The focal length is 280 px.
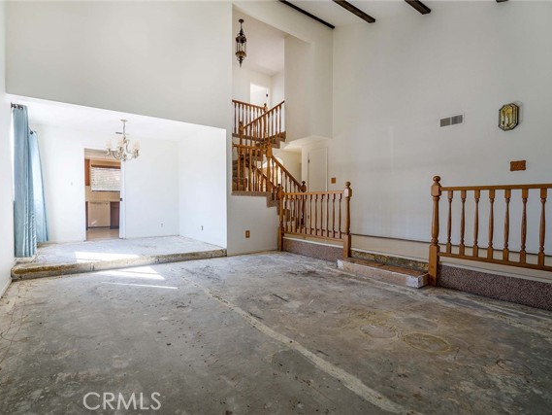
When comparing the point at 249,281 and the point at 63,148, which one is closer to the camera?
the point at 249,281

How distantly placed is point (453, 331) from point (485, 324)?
0.43 m

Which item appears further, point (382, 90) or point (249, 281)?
point (382, 90)

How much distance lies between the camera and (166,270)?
178 inches

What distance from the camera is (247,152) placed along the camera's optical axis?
729 cm

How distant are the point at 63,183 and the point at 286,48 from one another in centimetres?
648

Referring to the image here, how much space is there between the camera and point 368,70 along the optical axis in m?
6.51

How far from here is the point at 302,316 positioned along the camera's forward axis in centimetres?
281

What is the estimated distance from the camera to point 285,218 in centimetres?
662

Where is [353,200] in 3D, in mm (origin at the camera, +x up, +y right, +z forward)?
(165, 1859, 6937)

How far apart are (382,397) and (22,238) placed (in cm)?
510

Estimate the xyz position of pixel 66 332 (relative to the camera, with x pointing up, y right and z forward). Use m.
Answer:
(-1.07, -1.79, 2.36)

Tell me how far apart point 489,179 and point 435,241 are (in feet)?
6.34

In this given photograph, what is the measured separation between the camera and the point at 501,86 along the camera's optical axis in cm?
469

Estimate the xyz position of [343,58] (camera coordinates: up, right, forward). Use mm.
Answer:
(3612, 1641, 6994)

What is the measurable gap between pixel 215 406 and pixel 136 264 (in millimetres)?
3789

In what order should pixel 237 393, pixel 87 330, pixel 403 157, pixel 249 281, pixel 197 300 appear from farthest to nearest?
pixel 403 157, pixel 249 281, pixel 197 300, pixel 87 330, pixel 237 393

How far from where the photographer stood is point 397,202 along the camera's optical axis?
239 inches

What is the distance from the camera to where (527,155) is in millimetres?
4452

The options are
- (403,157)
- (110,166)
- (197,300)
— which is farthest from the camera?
(110,166)

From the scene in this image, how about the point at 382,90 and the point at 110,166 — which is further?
the point at 110,166

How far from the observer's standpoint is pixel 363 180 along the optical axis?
6.69 metres

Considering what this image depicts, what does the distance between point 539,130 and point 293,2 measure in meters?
5.26
